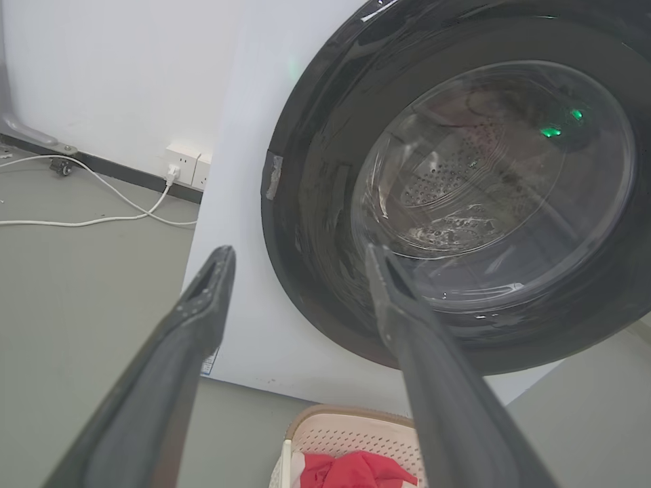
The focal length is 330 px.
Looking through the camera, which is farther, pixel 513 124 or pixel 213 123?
pixel 213 123

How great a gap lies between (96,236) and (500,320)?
2.950 feet

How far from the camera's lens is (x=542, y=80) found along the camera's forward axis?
31.7 cm

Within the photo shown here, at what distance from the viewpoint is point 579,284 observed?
419 mm

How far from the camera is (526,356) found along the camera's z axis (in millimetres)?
465

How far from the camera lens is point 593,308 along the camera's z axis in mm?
425

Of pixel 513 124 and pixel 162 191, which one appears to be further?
pixel 162 191

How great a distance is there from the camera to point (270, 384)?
0.608 metres

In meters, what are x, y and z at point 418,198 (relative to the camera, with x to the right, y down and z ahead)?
(0.122, -0.060, 0.436)

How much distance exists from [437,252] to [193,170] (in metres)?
0.831

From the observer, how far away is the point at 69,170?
980mm

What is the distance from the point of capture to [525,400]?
0.845 metres

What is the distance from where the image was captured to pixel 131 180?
105.4 centimetres

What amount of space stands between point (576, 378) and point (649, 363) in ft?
1.610

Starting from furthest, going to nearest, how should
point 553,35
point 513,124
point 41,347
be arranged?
point 41,347
point 513,124
point 553,35

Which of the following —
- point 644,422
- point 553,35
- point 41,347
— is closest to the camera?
point 553,35

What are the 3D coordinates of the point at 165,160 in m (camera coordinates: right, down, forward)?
(-0.505, -0.264, 1.025)

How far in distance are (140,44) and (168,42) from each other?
3.11 inches

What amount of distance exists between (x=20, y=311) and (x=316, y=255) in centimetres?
61.0

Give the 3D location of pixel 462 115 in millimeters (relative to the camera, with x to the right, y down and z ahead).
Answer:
(150, -141, 364)

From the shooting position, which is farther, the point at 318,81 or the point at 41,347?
the point at 41,347

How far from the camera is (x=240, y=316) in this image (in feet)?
1.639

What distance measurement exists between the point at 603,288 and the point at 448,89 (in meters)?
0.314
